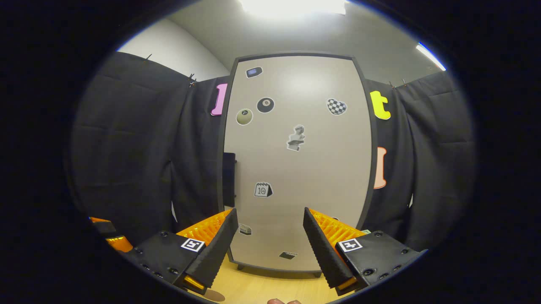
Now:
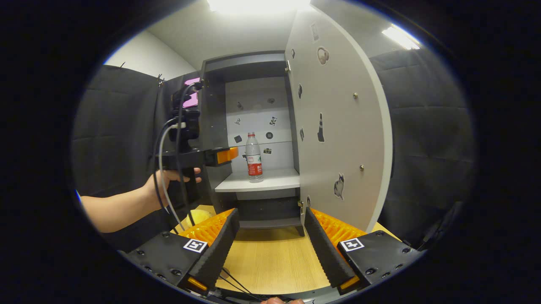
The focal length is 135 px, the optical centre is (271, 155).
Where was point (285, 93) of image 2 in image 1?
hidden
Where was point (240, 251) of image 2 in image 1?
hidden
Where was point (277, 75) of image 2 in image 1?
hidden
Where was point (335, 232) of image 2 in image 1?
on the gripper
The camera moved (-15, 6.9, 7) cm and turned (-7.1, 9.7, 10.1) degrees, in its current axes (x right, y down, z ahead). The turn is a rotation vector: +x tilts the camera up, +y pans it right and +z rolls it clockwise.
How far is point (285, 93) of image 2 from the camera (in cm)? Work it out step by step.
In image 1: hidden, so can't triangulate
Depth ≈ 69.6 cm
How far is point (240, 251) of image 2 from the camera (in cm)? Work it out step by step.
In image 1: hidden, so can't triangulate
Depth ≈ 44.3 cm
